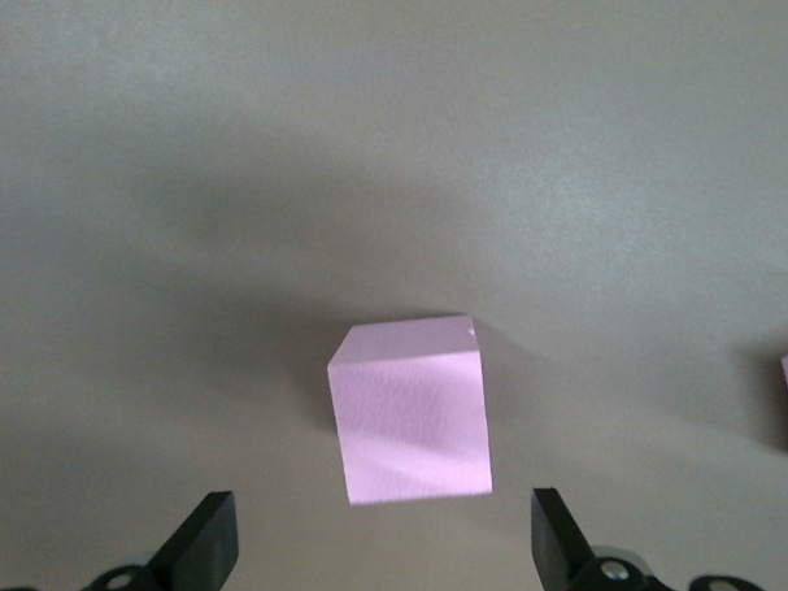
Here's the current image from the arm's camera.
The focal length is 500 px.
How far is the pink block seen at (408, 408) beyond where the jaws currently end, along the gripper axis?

Approximately 1.1 inches.

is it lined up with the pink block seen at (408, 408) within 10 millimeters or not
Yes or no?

No.

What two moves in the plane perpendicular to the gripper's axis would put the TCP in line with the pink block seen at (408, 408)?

Right by 0.3 inches, up by 0.8 inches.

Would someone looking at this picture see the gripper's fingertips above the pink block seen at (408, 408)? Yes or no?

No.

